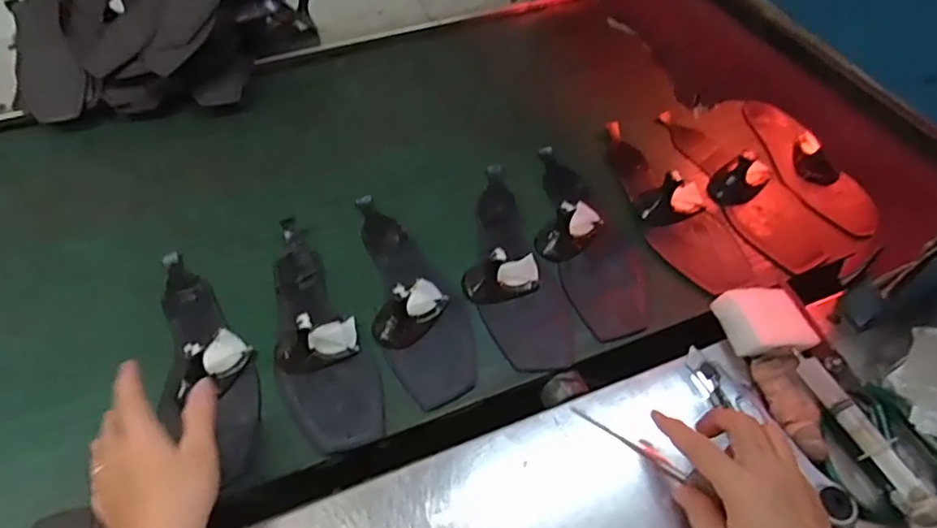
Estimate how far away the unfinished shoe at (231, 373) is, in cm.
52.7
